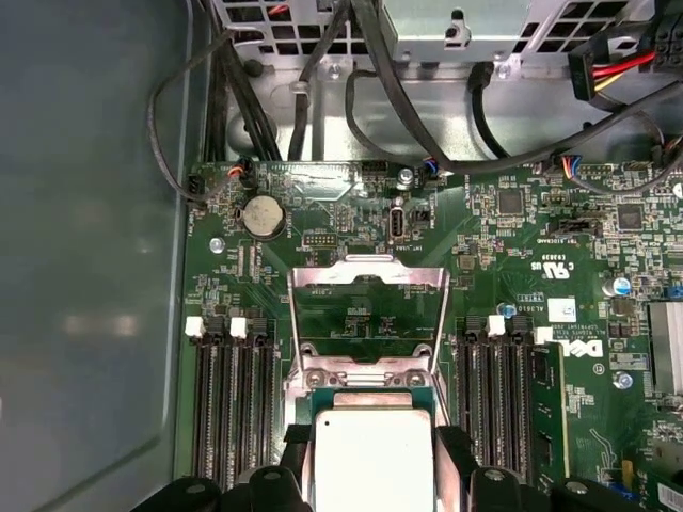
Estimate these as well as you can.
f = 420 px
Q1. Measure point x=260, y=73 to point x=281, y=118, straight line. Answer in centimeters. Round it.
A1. Estimated: 3 centimeters.

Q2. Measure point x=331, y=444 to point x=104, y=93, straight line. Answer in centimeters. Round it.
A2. Estimated: 15 centimeters.

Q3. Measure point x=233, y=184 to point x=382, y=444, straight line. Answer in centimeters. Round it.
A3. Estimated: 14 centimeters.

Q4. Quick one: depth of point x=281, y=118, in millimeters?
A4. Depth: 238 millimeters.

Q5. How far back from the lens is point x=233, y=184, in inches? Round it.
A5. About 9 inches.

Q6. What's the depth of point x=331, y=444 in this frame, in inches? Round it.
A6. Its depth is about 6 inches.

